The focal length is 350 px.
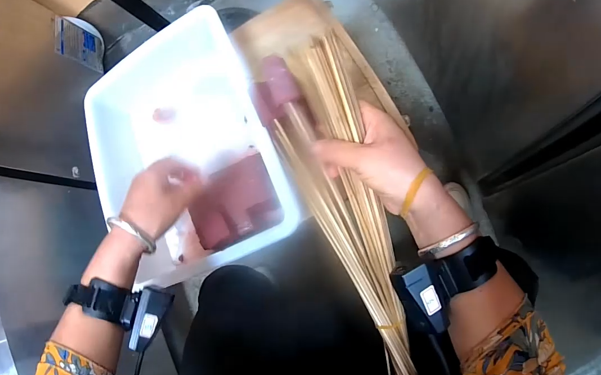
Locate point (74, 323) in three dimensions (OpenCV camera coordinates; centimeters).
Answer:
(-20.2, 12.4, 24.6)

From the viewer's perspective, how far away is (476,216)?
74.8 cm

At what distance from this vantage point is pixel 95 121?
488mm

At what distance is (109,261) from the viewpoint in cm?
27.7

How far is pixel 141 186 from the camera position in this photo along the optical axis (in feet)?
1.077

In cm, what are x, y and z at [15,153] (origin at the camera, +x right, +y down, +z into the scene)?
(-61.4, -7.5, 56.0)

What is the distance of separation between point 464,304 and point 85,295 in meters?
0.336

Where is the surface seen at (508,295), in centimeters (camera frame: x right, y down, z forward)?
(18.0, 9.1, 24.8)

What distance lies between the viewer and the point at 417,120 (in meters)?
0.804

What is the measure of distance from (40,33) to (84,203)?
1.646 ft

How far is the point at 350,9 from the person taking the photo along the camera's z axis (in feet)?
2.894

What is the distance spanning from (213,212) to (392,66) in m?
0.638

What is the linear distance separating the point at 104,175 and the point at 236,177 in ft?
0.711

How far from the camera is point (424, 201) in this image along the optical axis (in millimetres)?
263

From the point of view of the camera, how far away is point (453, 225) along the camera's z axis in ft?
0.867

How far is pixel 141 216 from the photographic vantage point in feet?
1.023

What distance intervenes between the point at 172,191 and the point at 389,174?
21.2 centimetres

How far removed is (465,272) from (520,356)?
0.099 m
